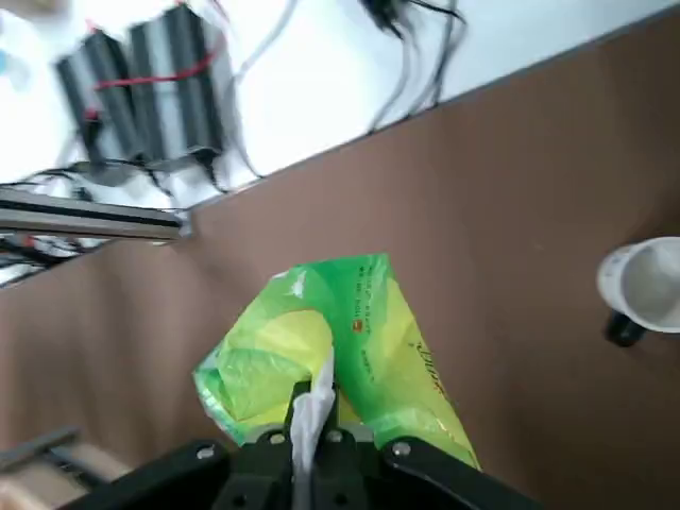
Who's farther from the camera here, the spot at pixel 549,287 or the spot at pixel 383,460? the spot at pixel 549,287
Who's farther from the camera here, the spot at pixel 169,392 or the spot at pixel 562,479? the spot at pixel 169,392
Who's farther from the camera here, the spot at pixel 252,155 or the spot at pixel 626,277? the spot at pixel 252,155
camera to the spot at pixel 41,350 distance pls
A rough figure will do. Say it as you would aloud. eighty centimetres
